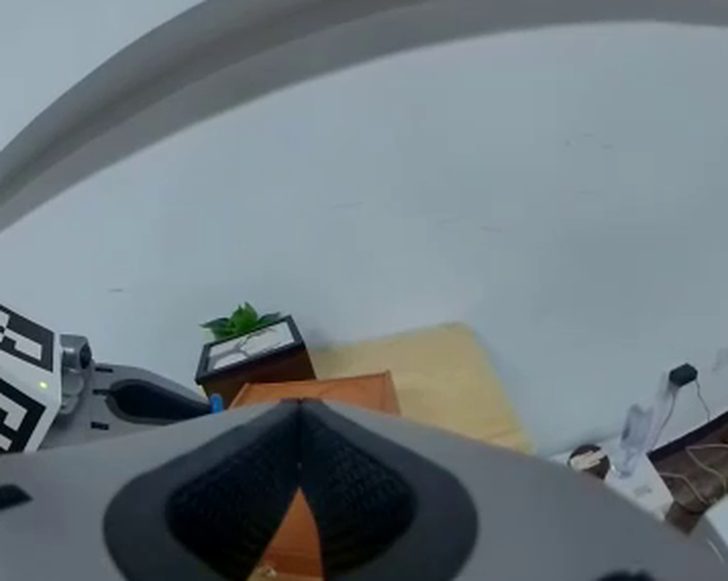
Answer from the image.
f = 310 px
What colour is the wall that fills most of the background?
Pale bluish grey
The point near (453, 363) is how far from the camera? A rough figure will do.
0.57 m
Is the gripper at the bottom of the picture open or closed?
The gripper is closed, with its fingertips meeting.
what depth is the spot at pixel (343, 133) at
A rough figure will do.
0.58 m
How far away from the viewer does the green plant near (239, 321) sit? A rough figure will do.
0.68 m
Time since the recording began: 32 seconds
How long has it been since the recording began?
It has been 32 seconds since the recording began.
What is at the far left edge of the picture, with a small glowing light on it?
It is a white block-shaped object with black square marker patterns on it.
